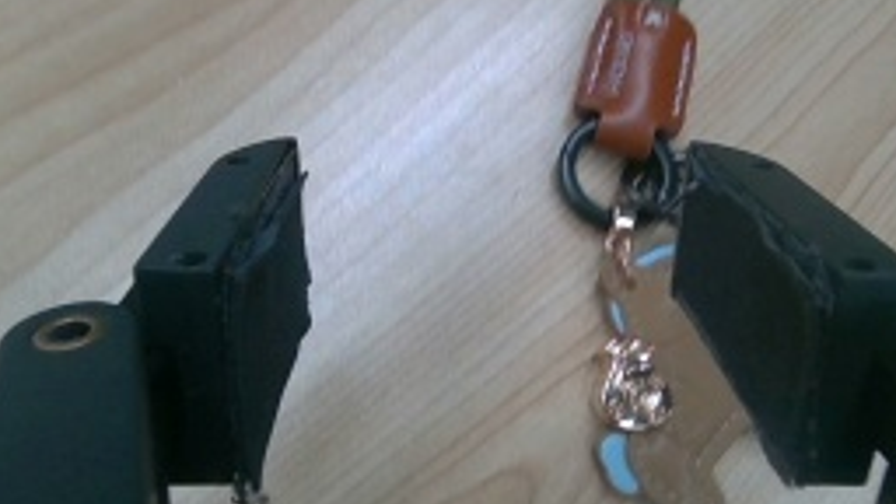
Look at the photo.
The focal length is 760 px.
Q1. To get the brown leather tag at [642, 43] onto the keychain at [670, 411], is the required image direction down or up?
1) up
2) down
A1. 2) down

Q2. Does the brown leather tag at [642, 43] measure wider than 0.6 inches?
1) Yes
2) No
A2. 1) Yes

